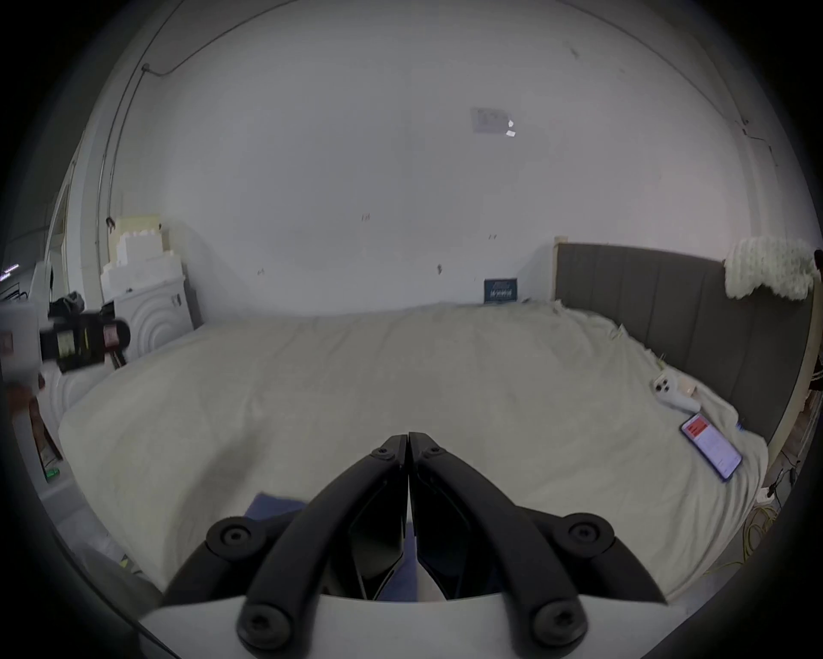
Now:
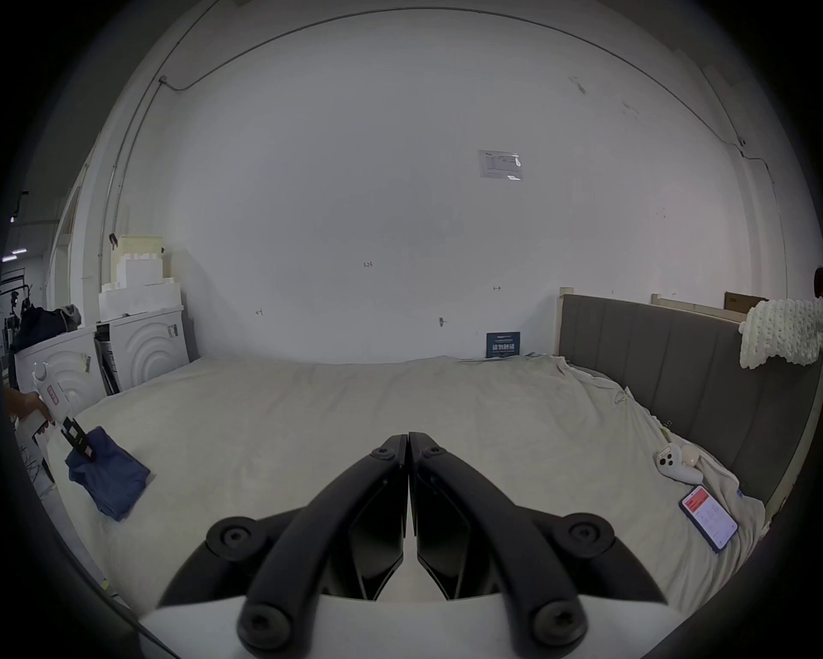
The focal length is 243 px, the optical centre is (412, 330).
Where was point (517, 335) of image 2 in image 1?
[514, 281]
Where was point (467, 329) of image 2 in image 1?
[464, 275]
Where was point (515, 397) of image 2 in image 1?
[512, 332]
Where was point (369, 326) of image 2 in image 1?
[368, 277]
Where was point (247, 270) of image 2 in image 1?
[246, 233]
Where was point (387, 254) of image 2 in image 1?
[384, 206]
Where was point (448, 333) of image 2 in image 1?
[445, 280]
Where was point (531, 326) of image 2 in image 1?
[527, 273]
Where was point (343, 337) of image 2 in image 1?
[343, 289]
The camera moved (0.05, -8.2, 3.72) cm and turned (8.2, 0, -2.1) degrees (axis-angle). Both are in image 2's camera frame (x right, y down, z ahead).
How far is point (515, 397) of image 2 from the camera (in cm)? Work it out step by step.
In image 1: (512, 332)
Lens distortion: too large to triangulate
Depth ~ 68.6 cm
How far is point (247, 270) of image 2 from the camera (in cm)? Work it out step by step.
In image 1: (246, 233)
Lens distortion: too large to triangulate
Depth ~ 114.3 cm
